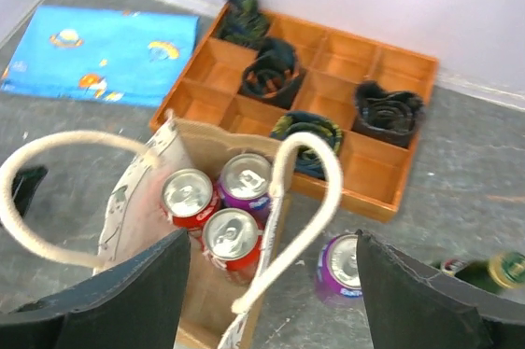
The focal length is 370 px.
Query: From where this photo was taken, how far away is the green bottle, in cm? Reply in plain English.
Result: 27.5cm from the camera.
Query: L/R offset to the green bottle from the tips, in cm? Reply in plain English.
Result: 17.8cm right, more or less.
Query: What's the straight-line gap from fingertip to the red can near (190, 201), in cm? Reply in plain English.
Result: roughly 24.3cm
Query: Distance between end-effector fingertips and the purple can near (244, 180), in cm? Reply in plain English.
Result: Around 24.1cm to the purple can near (244, 180).
Query: Report the distance the bag near (184, 143) lies ahead of the fingertips along the gripper's heading. Report lengths in cm. Reply in plain English.
Result: Approximately 21.4cm.
Query: Should you shift left or right to be lined up with the bag near (184, 143)? Reply in plain English.
Result: Left, no doubt.
